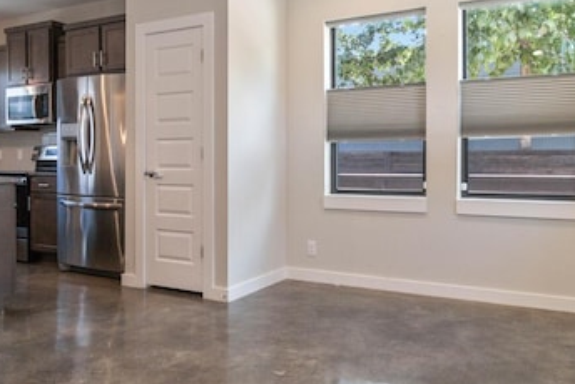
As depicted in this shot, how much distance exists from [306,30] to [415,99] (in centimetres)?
122

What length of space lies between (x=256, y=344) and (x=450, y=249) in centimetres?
180

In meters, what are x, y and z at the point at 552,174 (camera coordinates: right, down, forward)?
(2.00, -0.13, 3.61)

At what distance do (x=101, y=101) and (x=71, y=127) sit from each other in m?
0.49

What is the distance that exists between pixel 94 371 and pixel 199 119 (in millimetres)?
2095

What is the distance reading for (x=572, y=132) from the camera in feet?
11.3

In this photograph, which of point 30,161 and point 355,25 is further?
point 30,161

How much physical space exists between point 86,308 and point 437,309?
2.63 m

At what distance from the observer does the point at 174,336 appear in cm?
323

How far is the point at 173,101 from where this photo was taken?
14.0 feet

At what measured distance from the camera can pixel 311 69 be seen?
14.8 feet

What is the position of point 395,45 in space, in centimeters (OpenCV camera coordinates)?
(95, -128, 424)

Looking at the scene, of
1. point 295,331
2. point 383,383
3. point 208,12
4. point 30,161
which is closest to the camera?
point 383,383

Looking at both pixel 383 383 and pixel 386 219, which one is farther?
pixel 386 219

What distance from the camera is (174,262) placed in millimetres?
4301

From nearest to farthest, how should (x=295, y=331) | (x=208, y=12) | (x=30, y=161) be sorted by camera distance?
(x=295, y=331) < (x=208, y=12) < (x=30, y=161)

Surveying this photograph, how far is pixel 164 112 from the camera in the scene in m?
4.30

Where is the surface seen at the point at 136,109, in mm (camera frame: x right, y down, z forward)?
(-1298, -724, 4424)

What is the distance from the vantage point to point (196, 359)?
284cm

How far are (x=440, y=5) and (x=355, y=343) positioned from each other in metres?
2.69

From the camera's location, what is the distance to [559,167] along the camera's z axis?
358cm

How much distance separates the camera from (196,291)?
419 centimetres
